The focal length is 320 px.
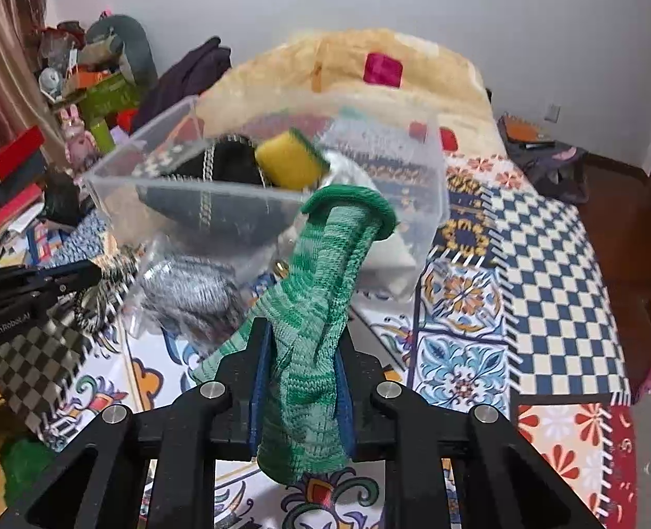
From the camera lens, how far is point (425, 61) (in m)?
0.614

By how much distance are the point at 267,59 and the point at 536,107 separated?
139.9cm

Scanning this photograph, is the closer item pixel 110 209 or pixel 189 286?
pixel 189 286

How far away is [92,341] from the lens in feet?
0.597

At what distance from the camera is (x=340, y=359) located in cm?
9.6

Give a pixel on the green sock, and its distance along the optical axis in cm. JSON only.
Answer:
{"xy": [313, 323], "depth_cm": 10.5}

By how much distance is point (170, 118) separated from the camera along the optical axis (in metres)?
0.267

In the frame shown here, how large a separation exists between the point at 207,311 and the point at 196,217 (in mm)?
67

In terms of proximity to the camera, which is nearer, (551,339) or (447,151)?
(551,339)

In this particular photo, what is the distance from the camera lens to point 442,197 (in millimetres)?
164

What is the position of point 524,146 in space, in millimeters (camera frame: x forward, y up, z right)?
(1094, 478, 848)

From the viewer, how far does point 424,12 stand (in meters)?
1.057

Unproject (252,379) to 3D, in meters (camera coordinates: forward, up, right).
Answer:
(0.083, -0.032, -0.019)

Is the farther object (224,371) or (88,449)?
(224,371)

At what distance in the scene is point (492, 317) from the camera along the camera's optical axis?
7.80 inches

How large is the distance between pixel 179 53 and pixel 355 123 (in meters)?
1.546

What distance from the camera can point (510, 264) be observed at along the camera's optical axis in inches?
9.03

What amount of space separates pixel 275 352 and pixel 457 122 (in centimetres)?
61.2
